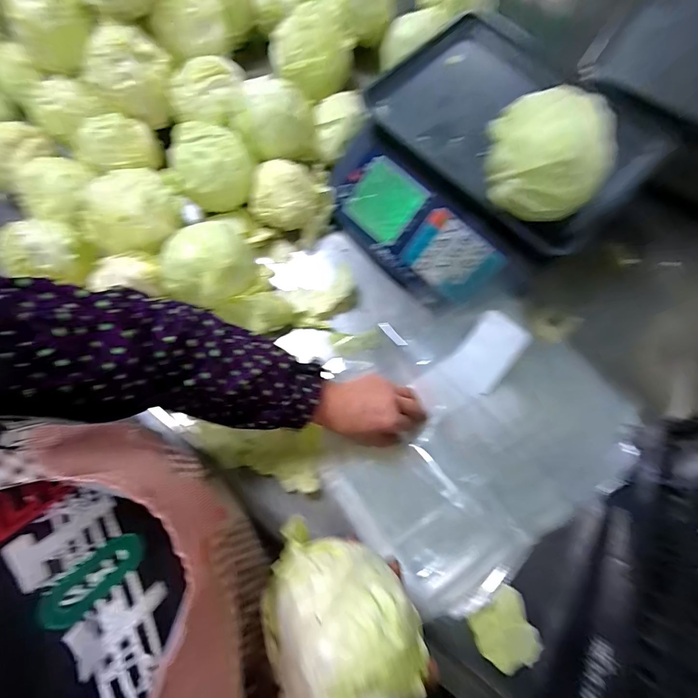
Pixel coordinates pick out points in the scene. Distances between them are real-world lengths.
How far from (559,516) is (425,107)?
542 millimetres

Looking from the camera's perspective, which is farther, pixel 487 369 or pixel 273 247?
pixel 273 247

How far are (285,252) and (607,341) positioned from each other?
19.35 inches

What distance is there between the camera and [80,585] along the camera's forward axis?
191 millimetres

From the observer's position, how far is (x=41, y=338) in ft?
0.728

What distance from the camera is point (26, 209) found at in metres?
0.513

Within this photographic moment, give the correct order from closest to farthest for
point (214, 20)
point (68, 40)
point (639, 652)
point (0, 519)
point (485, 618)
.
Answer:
point (0, 519) < point (639, 652) < point (485, 618) < point (68, 40) < point (214, 20)

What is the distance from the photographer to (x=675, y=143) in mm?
462

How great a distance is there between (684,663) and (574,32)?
0.753m

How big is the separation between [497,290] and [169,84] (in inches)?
21.92

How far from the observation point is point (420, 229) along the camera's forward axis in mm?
491

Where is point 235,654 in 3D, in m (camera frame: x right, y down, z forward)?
(-0.077, 0.207, 0.244)

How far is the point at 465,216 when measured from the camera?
1.529 feet

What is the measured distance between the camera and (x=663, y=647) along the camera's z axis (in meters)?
0.328

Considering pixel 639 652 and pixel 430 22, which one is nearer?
pixel 639 652

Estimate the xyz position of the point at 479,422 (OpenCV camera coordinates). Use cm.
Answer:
(16.6, 9.3, 45.9)

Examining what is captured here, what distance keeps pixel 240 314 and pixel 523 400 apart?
38.1cm

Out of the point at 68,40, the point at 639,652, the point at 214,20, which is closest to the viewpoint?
the point at 639,652

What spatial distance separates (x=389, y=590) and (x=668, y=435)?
1.258ft

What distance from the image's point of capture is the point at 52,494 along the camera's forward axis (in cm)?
19.2

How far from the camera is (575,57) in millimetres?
514

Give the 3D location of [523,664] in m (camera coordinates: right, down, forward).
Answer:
(0.193, 0.349, 0.398)

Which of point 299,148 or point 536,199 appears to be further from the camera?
point 299,148
